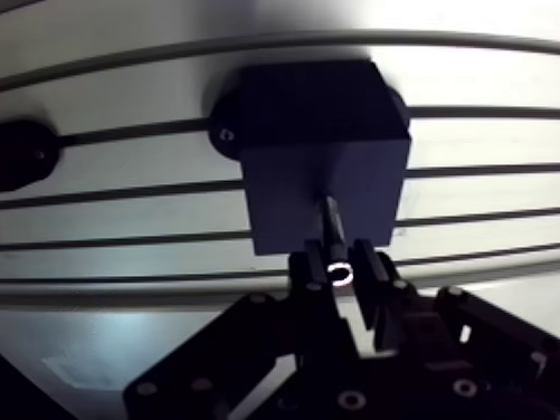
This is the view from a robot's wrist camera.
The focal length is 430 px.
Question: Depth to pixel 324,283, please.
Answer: About 140 millimeters from the camera.

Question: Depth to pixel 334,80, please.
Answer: About 211 millimeters from the camera.

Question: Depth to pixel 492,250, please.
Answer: About 360 millimeters from the camera.

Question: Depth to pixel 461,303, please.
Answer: About 126 millimeters from the camera.

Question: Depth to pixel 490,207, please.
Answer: About 314 millimeters from the camera.

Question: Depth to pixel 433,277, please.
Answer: About 376 millimeters from the camera.

